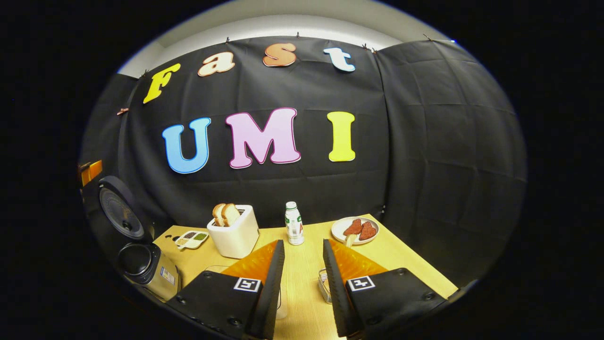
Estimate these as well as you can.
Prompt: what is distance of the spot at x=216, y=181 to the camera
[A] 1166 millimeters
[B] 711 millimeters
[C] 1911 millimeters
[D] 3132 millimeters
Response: [B] 711 millimeters

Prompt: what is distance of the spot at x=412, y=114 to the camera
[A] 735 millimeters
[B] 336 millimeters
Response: [A] 735 millimeters

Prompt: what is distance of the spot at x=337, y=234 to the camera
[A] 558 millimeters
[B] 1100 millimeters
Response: [A] 558 millimeters

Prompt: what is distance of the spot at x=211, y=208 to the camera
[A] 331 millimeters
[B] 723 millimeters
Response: [B] 723 millimeters

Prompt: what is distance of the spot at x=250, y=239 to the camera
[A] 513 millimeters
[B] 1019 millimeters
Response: [A] 513 millimeters

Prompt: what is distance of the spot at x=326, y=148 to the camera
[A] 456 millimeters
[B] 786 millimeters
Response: [B] 786 millimeters

